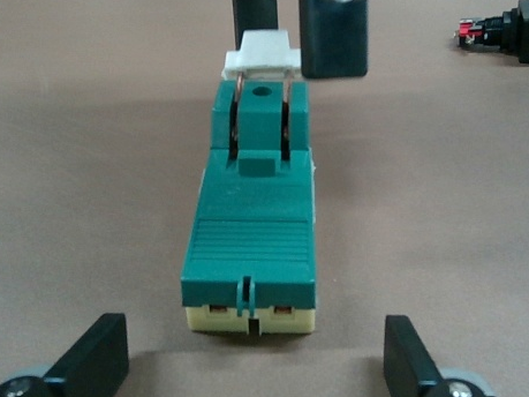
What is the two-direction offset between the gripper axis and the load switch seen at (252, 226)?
left: 0.000 m / up: 0.044 m
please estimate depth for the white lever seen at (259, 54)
approximately 0.215 m
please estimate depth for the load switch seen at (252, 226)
approximately 0.158 m
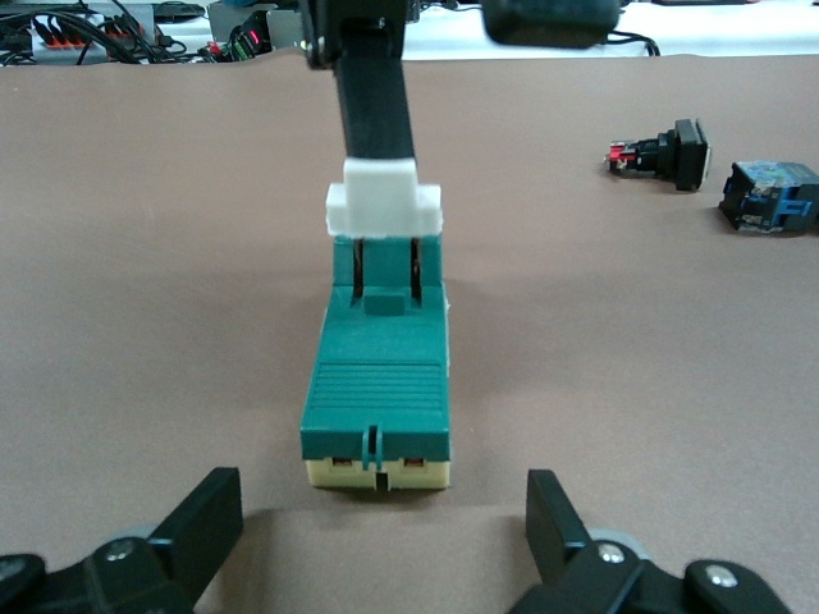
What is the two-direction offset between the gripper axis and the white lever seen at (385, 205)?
right: 0.001 m / up: 0.098 m
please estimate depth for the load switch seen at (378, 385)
approximately 0.153 m
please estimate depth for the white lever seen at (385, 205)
approximately 0.167 m
